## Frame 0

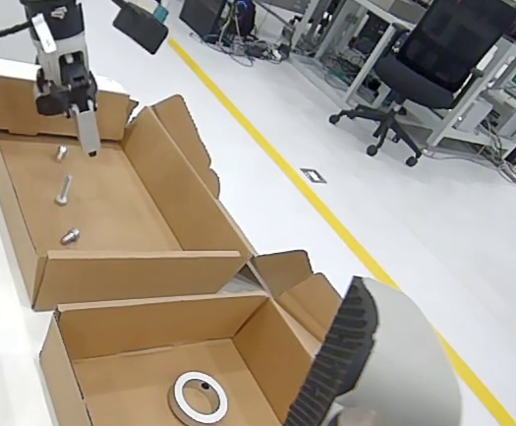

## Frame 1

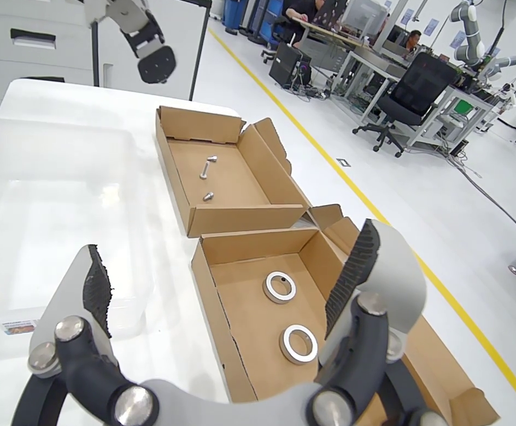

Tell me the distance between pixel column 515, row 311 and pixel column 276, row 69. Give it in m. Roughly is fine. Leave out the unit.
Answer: 3.7
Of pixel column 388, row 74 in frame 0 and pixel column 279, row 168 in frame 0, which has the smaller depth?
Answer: pixel column 279, row 168 in frame 0
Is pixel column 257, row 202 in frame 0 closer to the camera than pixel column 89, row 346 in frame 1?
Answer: No
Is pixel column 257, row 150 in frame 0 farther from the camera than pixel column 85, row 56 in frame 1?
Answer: Yes
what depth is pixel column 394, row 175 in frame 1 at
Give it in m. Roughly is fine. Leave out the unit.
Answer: 2.9
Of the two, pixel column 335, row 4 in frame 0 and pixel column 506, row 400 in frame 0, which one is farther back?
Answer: pixel column 335, row 4 in frame 0
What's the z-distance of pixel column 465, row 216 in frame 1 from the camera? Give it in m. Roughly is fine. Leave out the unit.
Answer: 2.8
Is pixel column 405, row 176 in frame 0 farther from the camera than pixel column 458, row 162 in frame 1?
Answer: No
